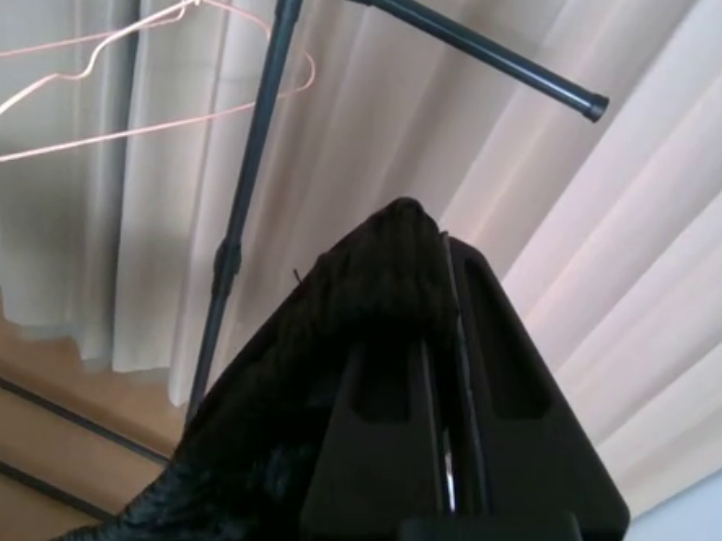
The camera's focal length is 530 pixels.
Is distance camera to the point at <307, 131> smaller than 200 cm?
Yes.

how much farther is the point at <662, 465> compared to the point at <108, 93>
Use a full sentence.
The front-to-back separation from the point at <108, 93> back to the point at <662, 465> is 16.6 cm.

Depth reading at the point at <649, 171>? Use a full sentence.
The estimated depth of the point at <649, 171> from the camera is 73.0 cm.

Given the point at <7, 484> and the point at <240, 126>, return the one closer to the camera. Use a full sentence.
Of the two, the point at <7, 484> and the point at <240, 126>, the one nearest the camera is the point at <240, 126>.

Please determine how far apart the point at <7, 484> and the point at <649, 171> are. Use a full sentence.
The estimated distance from the point at <649, 171> to the point at <7, 484> is 138.3 cm.

Estimate the distance from the camera to the point at <634, 126>. Use a full sentence.
Measured from the camera, the point at <634, 126> is 69.4 cm away.

distance from the point at <634, 126> to the point at <108, 93>? Use a full sentence.
distance from the point at <634, 126> to the point at <108, 93> is roughly 82.6 cm

